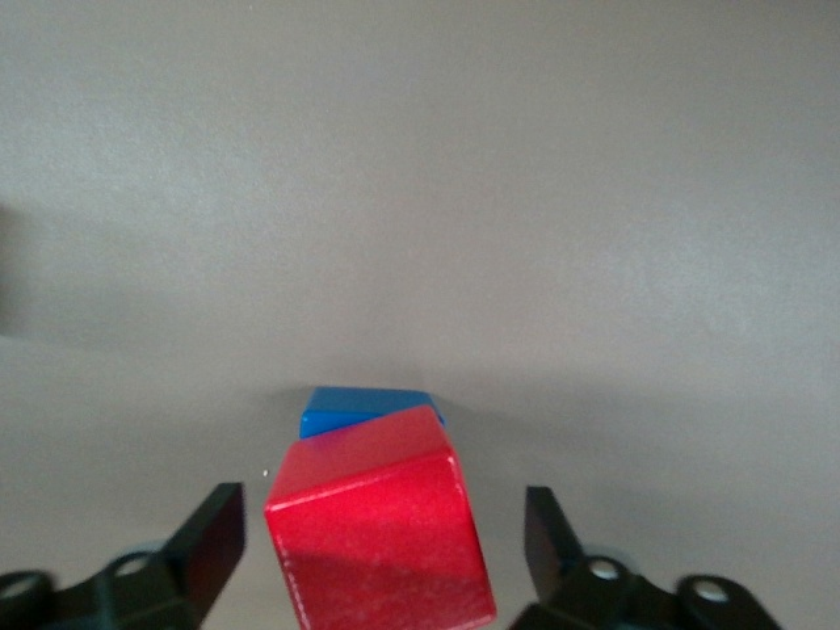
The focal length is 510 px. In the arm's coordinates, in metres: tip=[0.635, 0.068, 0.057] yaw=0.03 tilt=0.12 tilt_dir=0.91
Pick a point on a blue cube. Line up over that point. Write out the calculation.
Blue cube: pixel (334, 407)
Going straight down, the gripper lands at: (389, 501)
Error right in the picture ≈ -0.019 m
Error up in the picture ≈ 0.028 m
Picture right, in the arm's axes = (cos(yaw), sin(yaw)) = (cos(0.03), sin(0.03)) = (1.000, 0.030)
Picture up, in the arm's axes = (-sin(yaw), cos(yaw)) = (-0.030, 1.000)
Move = error right × picture right + error up × picture up = -0.019 × (1.000, 0.030) + 0.028 × (-0.030, 1.000) = (-0.020, 0.027) m
Target = tip + move = (0.635, 0.068) + (-0.020, 0.027) = (0.615, 0.095) m
Length of the move = √((-0.020)² + 0.027²) = 0.034 m
Lined up to begin with (within 0.02 m)? 0.034 ≥ 0.02, so no
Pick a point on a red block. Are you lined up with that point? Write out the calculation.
Red block: pixel (369, 515)
Going straight down, the gripper lands at: (389, 501)
Error right in the picture ≈ -0.006 m
Error up in the picture ≈ 0.011 m, after correcting for the viewing angle (in raw pixels, the point is below the landing spot)
Picture right, in the arm's axes = (cos(yaw), sin(yaw)) = (cos(0.03), sin(0.03)) = (1.000, 0.030)
Picture up, in the arm's axes = (-sin(yaw), cos(yaw)) = (-0.030, 1.000)
Move = error right × picture right + error up × picture up = -0.006 × (1.000, 0.030) + 0.011 × (-0.030, 1.000) = (-0.006, 0.011) m
Target = tip + move = (0.635, 0.068) + (-0.006, 0.011) = (0.629, 0.079) m
Length of the move = √((-0.006)² + 0.011²) = 0.013 m
Lined up (within 0.02 m)? 0.013 < 0.02, so yes
